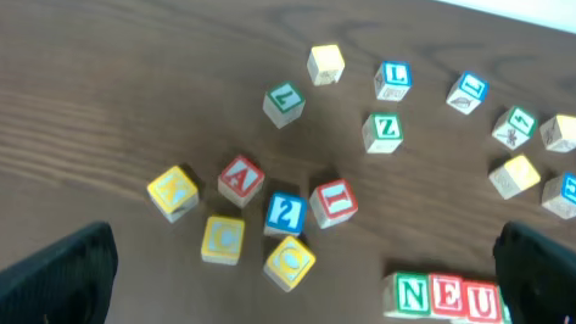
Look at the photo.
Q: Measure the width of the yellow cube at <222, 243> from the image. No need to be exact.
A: 29 mm.
